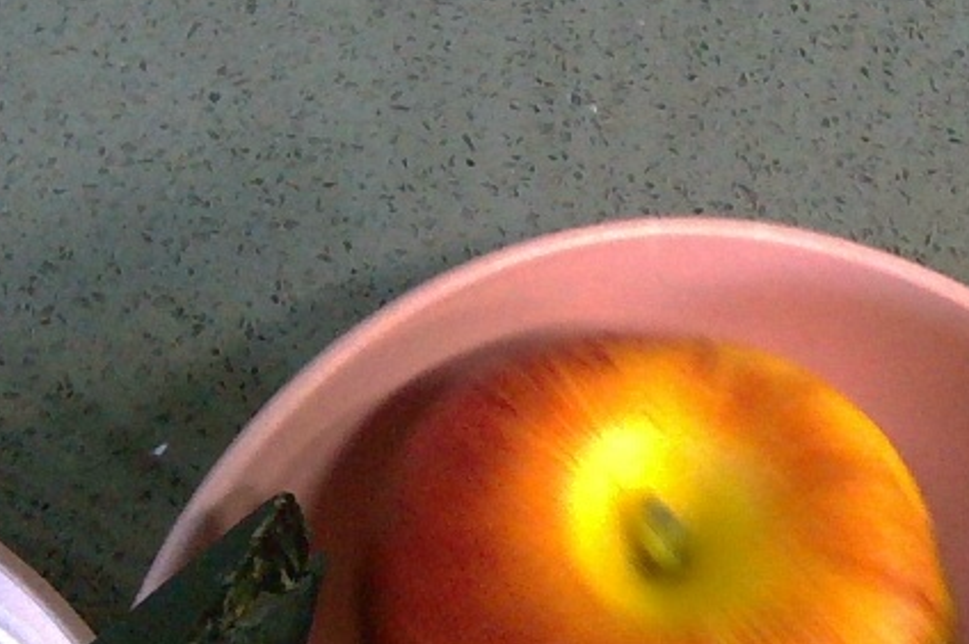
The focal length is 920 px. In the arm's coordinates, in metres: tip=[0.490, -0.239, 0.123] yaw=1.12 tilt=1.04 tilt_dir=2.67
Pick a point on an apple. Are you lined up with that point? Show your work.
Apple: at (645, 633)
Spot straight below the gripper: (669, 506)
Offset right in the picture ~ -0.003 m
Offset up in the picture ~ -0.014 m
Picture right, in the arm's axes = (cos(yaw), sin(yaw)) = (cos(1.12), sin(1.12)) = (0.436, 0.900)
Picture up, in the arm's axes = (-sin(yaw), cos(yaw)) = (-0.900, 0.436)
Move = offset right * picture right + offset up * picture up = -0.003 * (0.436, 0.900) + (-0.014) * (-0.900, 0.436) = (0.011, -0.009) m
Target = tip + move = (0.490, -0.239) + (0.011, -0.009) = (0.501, -0.248) m
Length of the move = sqrt(0.011**2 + (-0.009)**2) = 0.014 m
Lined up (within 0.02 m)? 0.014 < 0.02, so yes
